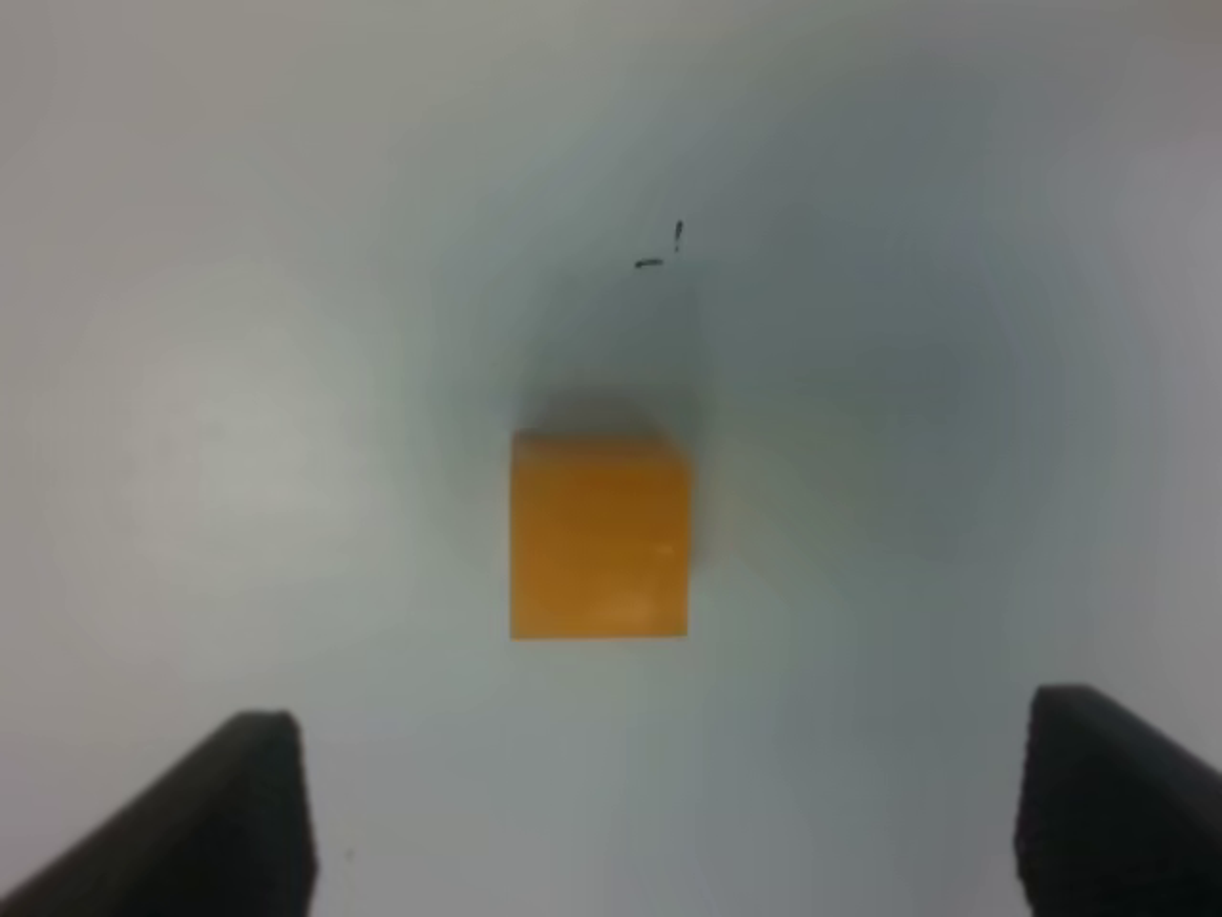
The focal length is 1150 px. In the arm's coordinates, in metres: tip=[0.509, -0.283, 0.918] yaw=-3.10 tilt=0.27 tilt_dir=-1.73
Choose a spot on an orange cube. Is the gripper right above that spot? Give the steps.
Orange cube: pixel (596, 537)
Spot straight below the gripper: (594, 531)
Error right in the image ~ 0.000 m
Error up in the image ~ -0.002 m
Image right, in the arm's axes = (cos(yaw), sin(yaw)) = (cos(-3.10), sin(-3.10)) = (-0.999, -0.042)
Image up, in the arm's axes = (-sin(yaw), cos(yaw)) = (0.042, -0.999)
Move = error right * image right + error up * image up = 0.000 * (-0.999, -0.042) + (-0.002) * (0.042, -0.999) = (0.000, 0.002) m
Goal = tip + move = (0.509, -0.283) + (0.000, 0.002) = (0.509, -0.281) m
Length of the move = sqrt(0.000**2 + 0.002**2) = 0.002 m
Lined up (within 0.02 m)? 0.002 < 0.02, so yes
